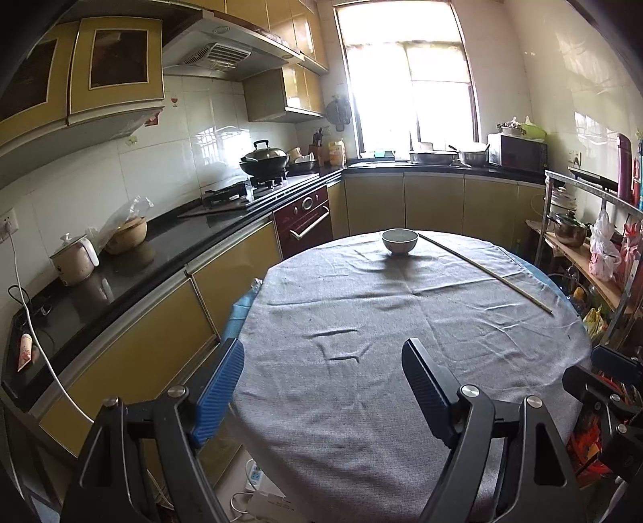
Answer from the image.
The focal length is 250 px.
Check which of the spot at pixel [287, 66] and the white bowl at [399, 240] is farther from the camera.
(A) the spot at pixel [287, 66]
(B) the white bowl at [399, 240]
(A)
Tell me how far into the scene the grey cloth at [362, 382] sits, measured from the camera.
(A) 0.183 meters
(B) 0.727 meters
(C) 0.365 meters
(C)
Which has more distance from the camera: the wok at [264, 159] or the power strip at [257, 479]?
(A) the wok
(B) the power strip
(A)
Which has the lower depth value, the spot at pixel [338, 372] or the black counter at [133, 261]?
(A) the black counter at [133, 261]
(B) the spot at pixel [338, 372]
(B)
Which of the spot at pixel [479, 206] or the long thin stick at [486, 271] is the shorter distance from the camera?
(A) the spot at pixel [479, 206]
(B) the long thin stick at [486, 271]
(B)
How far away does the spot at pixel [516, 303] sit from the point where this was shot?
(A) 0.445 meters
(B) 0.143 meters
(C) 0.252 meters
(A)
